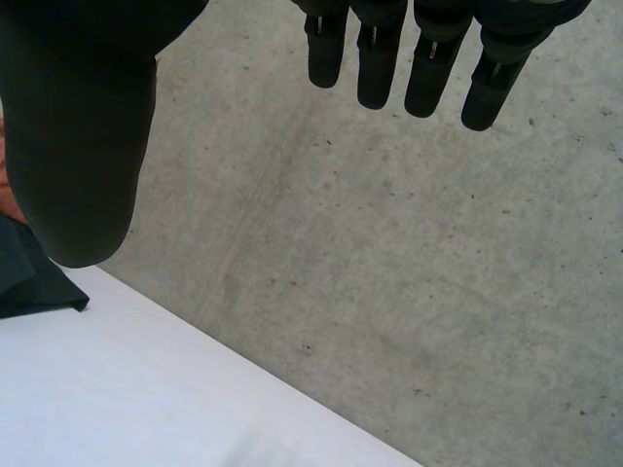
Can you estimate how far the surface at (208, 110) is from the surface at (32, 336), in millimetres?
478

How far into the scene is the surface at (210, 362), counting from the camera, in millimetres?
638

What is the distance between the surface at (190, 123) and the surface at (203, 132), measured point to point, in millimetres?
36

How far apart are the surface at (210, 362) and the surface at (488, 138) in real space, point to point, in millimetres?
596

depth of the surface at (566, 294) relative to the surface at (32, 336), how much more
Answer in millimetres.
123

